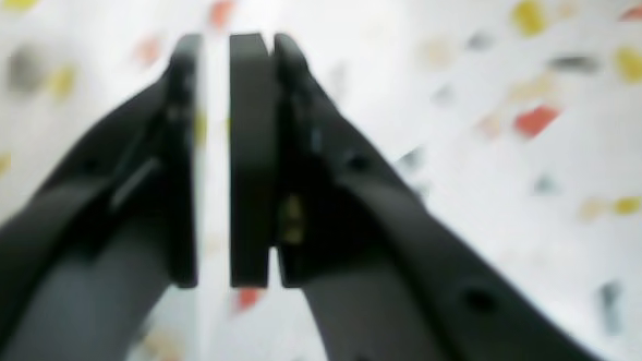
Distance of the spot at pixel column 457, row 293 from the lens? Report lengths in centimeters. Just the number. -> 6.7
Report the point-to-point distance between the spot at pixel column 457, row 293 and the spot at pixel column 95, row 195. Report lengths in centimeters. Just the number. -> 4.5
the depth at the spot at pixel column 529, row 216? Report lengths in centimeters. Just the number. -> 18.9
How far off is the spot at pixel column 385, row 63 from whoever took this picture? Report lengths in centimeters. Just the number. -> 18.1
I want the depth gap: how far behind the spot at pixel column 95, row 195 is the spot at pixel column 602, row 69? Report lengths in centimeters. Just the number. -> 12.5
